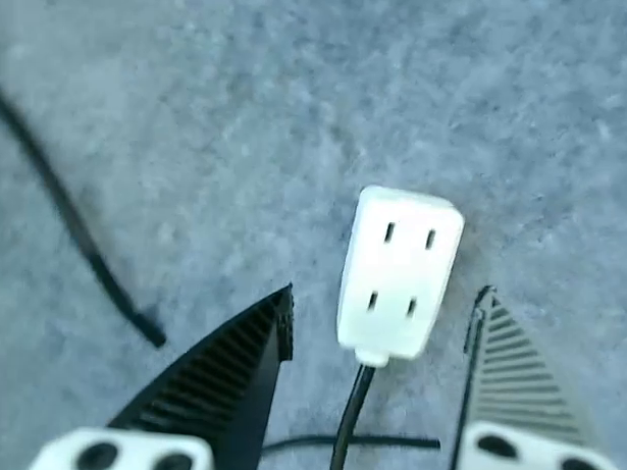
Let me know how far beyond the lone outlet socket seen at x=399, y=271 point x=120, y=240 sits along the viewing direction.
Approximately 2.7 cm
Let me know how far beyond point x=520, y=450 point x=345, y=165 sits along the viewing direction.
Approximately 7.1 cm
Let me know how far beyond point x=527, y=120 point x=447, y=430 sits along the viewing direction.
Approximately 5.1 cm
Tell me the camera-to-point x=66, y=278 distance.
Approximately 16.5 cm
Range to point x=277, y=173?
Approximately 14.6 cm
